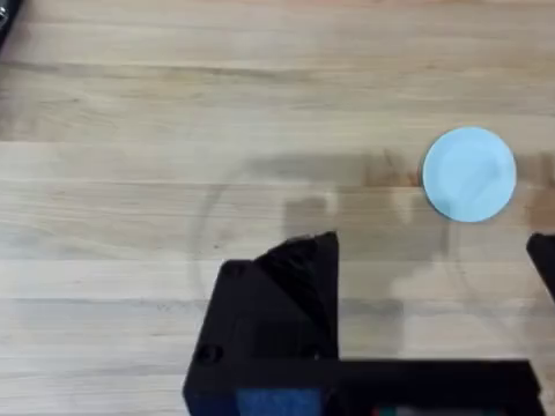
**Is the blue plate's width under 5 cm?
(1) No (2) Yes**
1

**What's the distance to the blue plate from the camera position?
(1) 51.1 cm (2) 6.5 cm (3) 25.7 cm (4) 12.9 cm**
1

